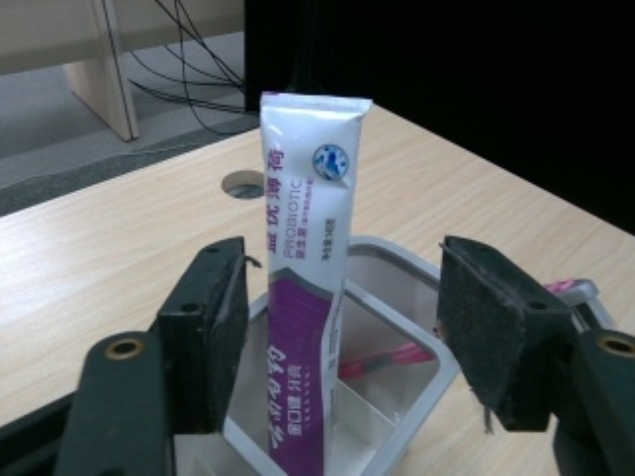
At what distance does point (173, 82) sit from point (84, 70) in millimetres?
411

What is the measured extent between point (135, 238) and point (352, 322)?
230 millimetres

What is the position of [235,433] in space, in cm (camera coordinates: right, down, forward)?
(-2.7, 6.3, 13.8)

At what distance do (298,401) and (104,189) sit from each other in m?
0.318

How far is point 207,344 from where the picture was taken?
73 mm

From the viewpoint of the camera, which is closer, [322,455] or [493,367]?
[493,367]

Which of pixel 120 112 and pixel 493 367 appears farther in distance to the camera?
pixel 120 112

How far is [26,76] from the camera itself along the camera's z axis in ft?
6.543

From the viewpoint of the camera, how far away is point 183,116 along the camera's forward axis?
72.90 inches

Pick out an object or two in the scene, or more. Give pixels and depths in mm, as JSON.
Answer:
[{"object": "toothpaste tube", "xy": [308, 288], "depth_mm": 160}]

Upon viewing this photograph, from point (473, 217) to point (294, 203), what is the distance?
31.2cm

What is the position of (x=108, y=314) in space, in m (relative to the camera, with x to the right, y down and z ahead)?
(-0.147, 0.054, 0.299)

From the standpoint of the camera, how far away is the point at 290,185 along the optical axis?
15.2cm

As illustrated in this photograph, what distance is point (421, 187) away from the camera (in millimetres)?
449

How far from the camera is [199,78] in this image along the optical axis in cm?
203.9

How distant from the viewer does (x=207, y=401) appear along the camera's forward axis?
7.5 cm

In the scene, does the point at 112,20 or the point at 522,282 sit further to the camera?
the point at 112,20

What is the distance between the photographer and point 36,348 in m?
0.274
